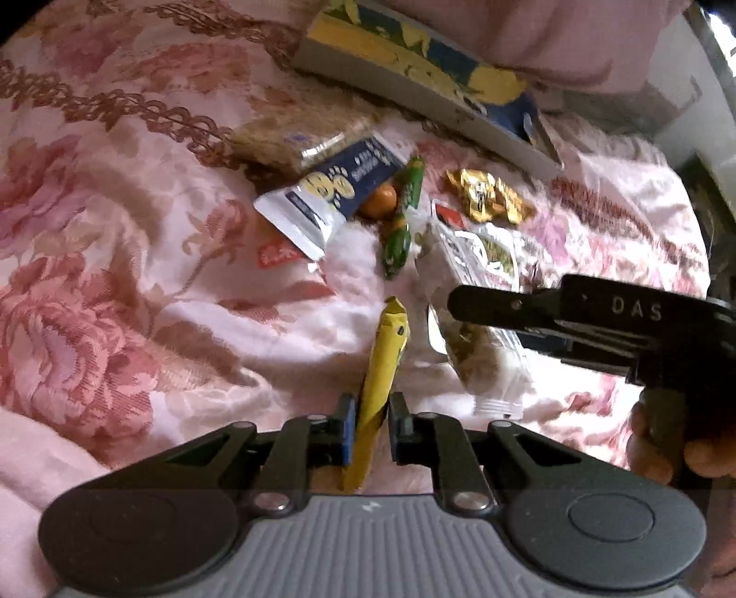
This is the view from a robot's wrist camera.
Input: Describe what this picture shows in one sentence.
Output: A black gripper is around a thin yellow wrapped item above a pink floral cloth, with assorted small packets and wrapped items, a blue and yellow box, and a hand holding a black tool marked DAS at the right.
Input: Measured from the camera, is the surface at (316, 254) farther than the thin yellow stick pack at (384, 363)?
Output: yes
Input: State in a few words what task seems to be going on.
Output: picking up small wrapped items
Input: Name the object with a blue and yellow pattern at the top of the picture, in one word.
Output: box
